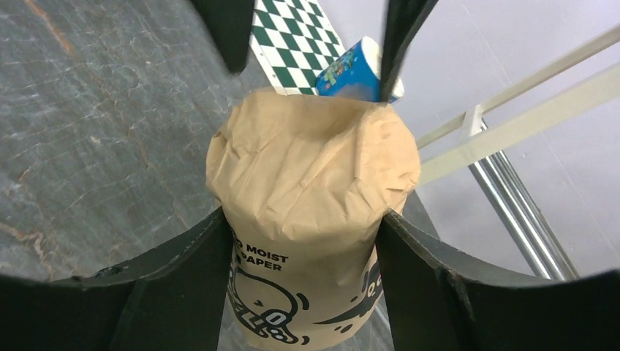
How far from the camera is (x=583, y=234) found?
1.733ft

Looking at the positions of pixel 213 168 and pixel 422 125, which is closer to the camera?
pixel 213 168

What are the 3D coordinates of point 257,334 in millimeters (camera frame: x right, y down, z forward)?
(-24, 73, 146)

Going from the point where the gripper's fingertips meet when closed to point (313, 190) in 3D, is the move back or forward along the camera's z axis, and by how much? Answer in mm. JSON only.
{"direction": "back", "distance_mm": 39}

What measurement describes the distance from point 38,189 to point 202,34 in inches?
10.35

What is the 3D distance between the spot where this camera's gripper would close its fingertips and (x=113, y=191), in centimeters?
16.2

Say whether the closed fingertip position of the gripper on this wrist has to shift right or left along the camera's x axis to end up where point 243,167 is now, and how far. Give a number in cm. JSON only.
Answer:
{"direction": "left", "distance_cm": 2.3}

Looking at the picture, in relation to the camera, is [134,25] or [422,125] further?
[422,125]

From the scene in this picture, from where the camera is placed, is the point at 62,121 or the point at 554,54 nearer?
the point at 62,121

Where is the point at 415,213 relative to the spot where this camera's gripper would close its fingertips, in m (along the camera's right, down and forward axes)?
(0.204, 0.052, 0.447)

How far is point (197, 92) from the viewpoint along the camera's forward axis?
332 mm

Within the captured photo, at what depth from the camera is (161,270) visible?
0.075 meters

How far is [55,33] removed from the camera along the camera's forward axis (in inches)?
9.84

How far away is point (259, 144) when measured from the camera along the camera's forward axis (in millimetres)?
122

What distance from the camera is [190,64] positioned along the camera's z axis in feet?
1.128

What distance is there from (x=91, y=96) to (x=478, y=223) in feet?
2.121

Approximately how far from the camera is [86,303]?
0.047 metres

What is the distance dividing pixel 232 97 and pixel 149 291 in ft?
1.080

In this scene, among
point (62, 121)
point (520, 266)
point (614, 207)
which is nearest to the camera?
point (62, 121)

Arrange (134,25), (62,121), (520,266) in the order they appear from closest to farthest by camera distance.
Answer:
(62,121), (134,25), (520,266)

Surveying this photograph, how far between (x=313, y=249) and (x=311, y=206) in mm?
16

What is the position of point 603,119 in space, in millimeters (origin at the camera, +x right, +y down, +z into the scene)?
(466, -90, 494)

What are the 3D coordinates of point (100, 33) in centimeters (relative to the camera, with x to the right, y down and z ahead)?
(-18.6, -12.8, 28.0)

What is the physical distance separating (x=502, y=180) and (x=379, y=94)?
0.758 feet

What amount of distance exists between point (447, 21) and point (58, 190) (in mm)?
656

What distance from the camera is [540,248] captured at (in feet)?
0.940

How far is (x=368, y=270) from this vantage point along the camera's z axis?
13.2 centimetres
